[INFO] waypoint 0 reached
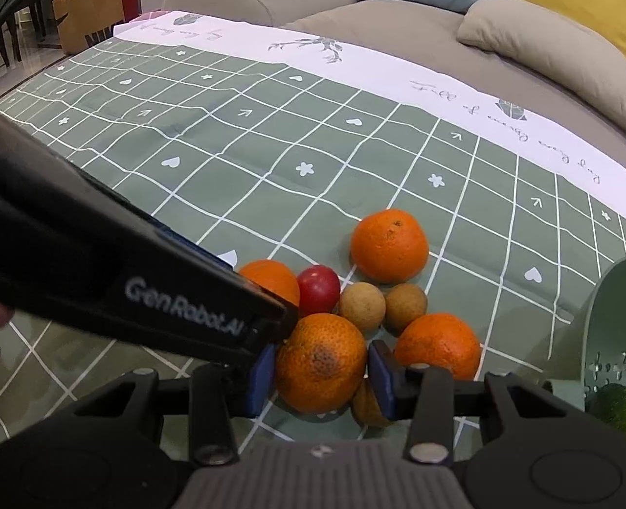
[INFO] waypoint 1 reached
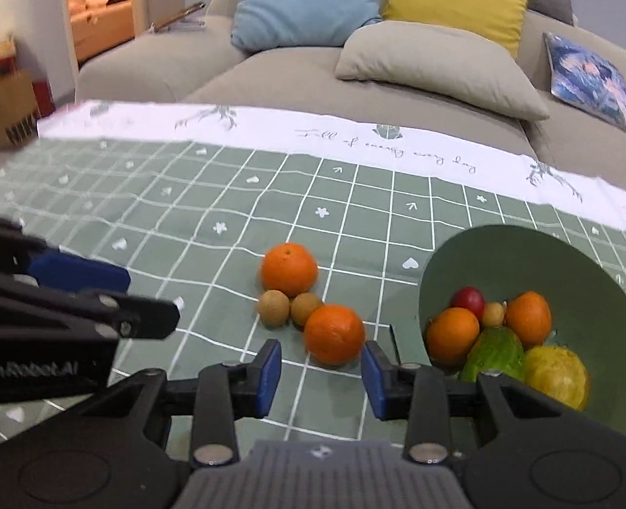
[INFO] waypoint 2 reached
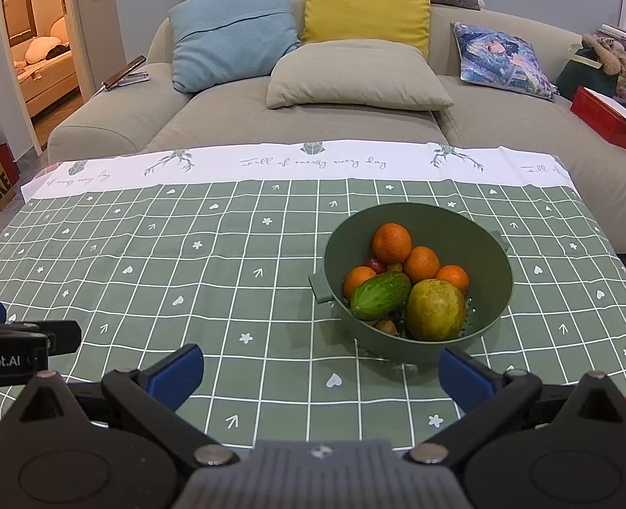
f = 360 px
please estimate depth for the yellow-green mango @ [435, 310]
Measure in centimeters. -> 33.9 cm.
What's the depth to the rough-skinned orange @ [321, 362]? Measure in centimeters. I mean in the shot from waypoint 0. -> 12.9 cm.
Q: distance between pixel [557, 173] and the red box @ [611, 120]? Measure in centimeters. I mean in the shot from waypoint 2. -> 43.6 cm.
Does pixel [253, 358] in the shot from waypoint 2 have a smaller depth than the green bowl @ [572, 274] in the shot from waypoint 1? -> Nope.
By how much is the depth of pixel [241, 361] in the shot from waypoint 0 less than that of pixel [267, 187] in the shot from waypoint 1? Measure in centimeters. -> 33.4 cm.
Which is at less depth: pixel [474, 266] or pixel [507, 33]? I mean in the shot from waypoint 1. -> Pixel [474, 266].
